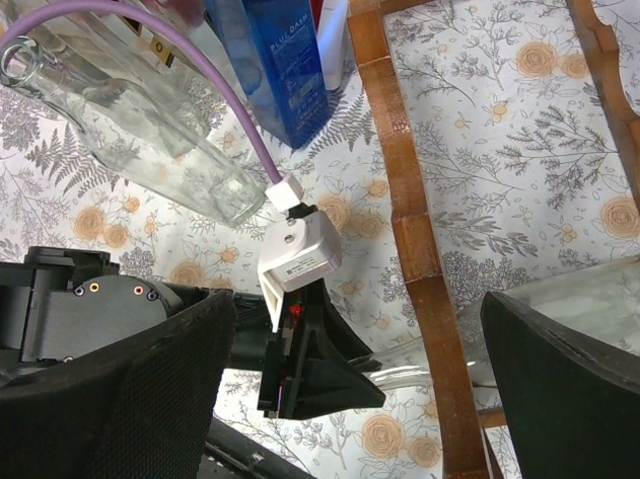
Question: Is the gripper lined up with the rails at [415, 233] to within 9 mm? (Y/N)
Answer: N

Question: In the approach direction, what's the distance between the fingertips and the rails at [415, 233]?
Answer: The rails at [415, 233] is 35 mm ahead.

